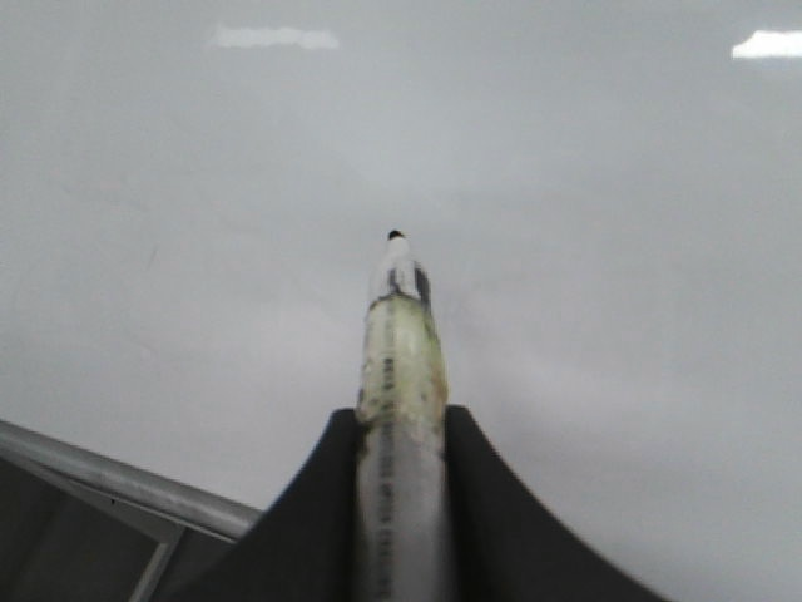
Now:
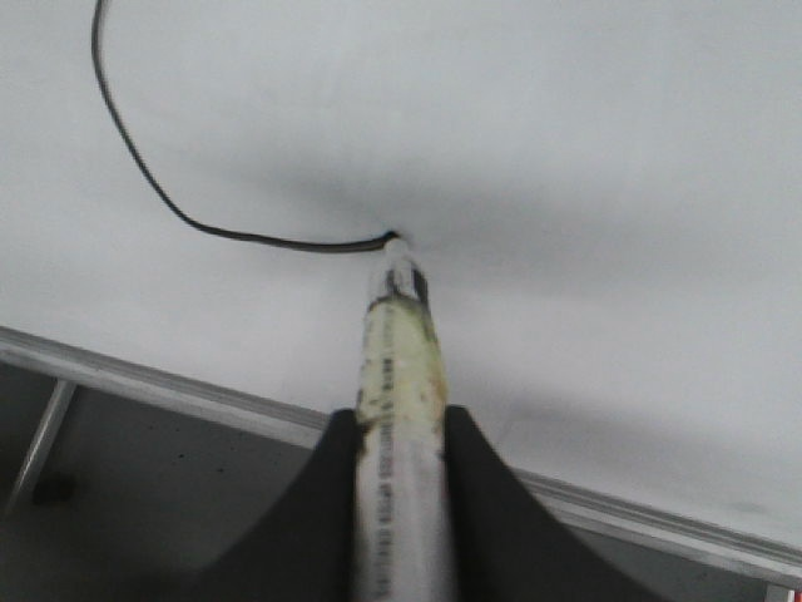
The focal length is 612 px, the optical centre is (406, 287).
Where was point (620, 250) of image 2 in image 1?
[671, 421]
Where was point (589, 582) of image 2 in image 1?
on the gripper
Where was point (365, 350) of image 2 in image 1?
moved
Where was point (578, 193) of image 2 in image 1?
[634, 378]
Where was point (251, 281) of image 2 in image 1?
hidden
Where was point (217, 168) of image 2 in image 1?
hidden
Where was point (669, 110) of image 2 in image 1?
[689, 324]
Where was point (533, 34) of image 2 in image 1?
[594, 277]
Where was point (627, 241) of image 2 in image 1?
[674, 414]
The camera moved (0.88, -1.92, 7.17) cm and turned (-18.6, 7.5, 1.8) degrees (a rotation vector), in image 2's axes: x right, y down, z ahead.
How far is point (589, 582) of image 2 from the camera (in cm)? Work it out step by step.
In image 1: it moves with the camera, so can't triangulate
Depth ≈ 6.5 cm
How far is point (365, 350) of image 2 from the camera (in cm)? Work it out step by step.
In image 1: it moved, so can't triangulate
Depth ≈ 11.4 cm
